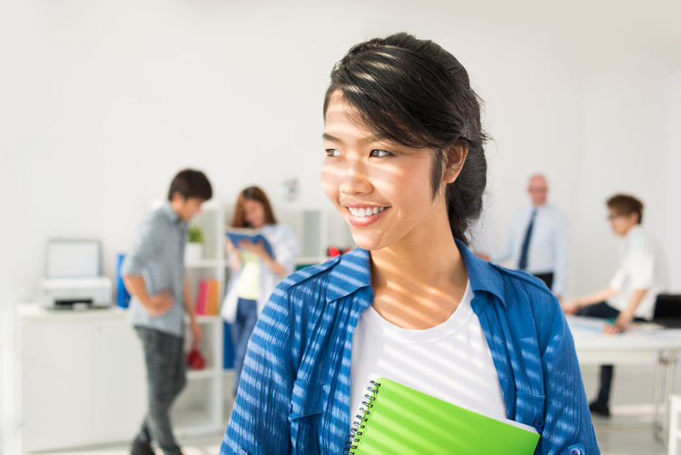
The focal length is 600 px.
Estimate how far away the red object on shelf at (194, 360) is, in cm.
432.0
